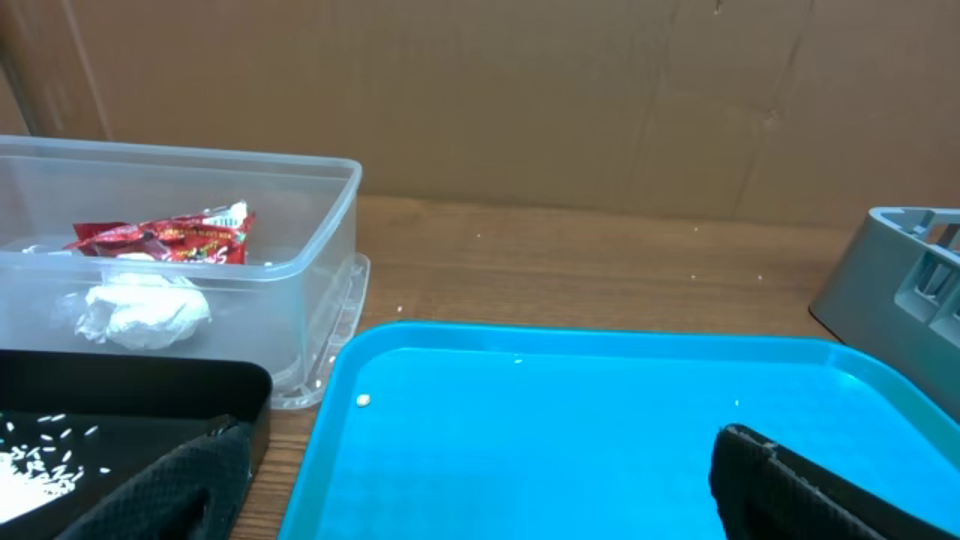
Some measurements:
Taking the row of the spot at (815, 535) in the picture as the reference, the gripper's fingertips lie above it.
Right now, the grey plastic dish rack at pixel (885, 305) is 16.9 in from the gripper tips.
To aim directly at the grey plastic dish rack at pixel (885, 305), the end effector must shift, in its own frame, down.
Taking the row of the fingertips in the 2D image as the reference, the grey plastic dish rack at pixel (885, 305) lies above it.
